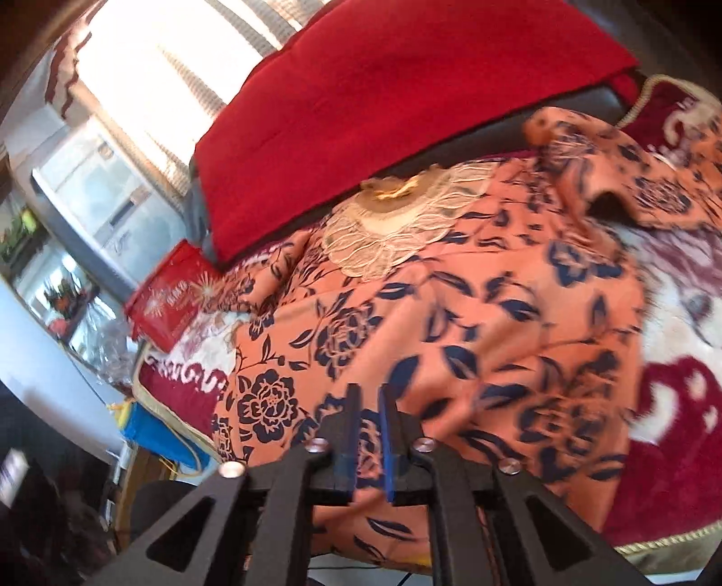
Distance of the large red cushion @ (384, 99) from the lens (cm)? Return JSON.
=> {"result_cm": 41.0}
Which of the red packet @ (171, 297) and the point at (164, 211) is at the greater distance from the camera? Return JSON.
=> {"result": "point at (164, 211)"}
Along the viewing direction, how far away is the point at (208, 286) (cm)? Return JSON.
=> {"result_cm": 75.6}
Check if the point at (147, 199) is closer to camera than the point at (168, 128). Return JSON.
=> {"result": false}
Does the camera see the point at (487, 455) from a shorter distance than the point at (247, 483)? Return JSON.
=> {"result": false}
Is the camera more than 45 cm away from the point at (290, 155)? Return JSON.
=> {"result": true}
